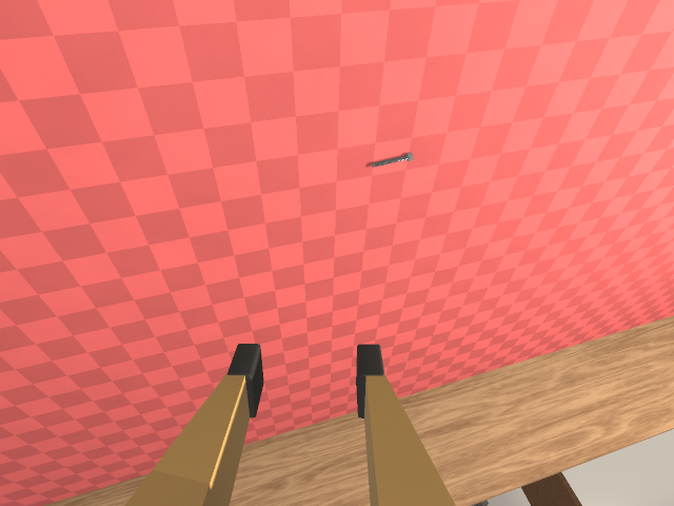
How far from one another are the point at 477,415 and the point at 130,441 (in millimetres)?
555

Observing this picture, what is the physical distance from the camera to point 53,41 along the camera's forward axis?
20.9 centimetres

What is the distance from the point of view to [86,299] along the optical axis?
34.2 centimetres

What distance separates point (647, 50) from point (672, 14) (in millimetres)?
26

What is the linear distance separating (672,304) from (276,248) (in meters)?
0.86

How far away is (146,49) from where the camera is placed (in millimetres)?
224

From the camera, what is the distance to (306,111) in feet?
0.92

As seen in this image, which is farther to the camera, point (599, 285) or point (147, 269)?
point (599, 285)

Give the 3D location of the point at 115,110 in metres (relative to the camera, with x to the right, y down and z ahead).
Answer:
(-0.132, -0.085, 0.242)

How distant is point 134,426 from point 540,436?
640mm

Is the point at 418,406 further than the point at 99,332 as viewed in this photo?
Yes

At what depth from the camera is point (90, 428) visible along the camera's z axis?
49.2cm

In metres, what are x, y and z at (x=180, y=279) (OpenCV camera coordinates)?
(-0.138, 0.024, 0.358)

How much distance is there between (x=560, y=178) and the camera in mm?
417

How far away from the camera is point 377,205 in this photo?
1.197ft

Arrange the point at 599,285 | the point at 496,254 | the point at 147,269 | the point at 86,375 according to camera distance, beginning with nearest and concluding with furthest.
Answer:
the point at 147,269, the point at 86,375, the point at 496,254, the point at 599,285

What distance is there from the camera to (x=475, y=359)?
713 millimetres

